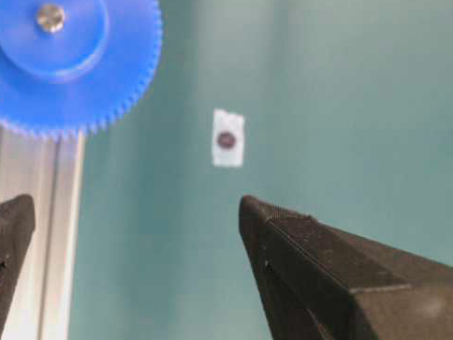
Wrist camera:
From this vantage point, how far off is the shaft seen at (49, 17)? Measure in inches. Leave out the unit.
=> 10.0
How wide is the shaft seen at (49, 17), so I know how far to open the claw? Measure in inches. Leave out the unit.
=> 0.5
